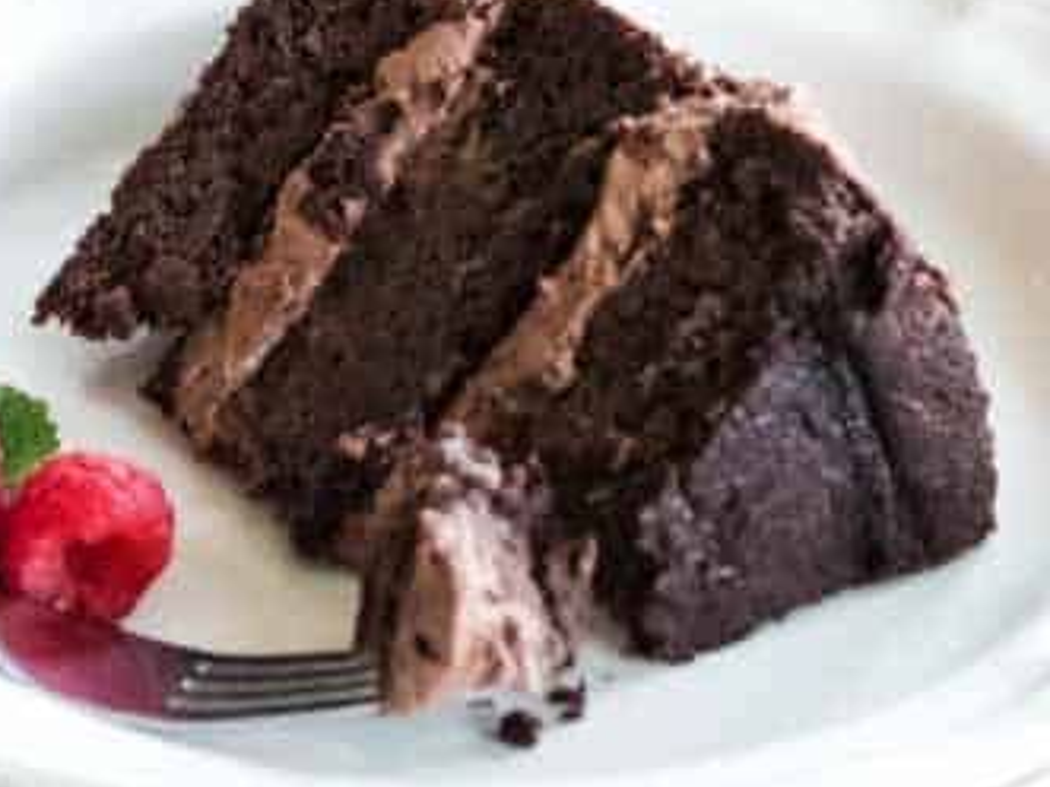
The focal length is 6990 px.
> Check whether the slice of chocolate cake at x=531, y=303 measures more than 40 mm from side to side.
yep
> Along the viewing direction, how far away is the slice of chocolate cake at x=531, y=303 (mm)?
831
> What's the span of the slice of chocolate cake at x=531, y=303 along its longest direction (mm)?
101
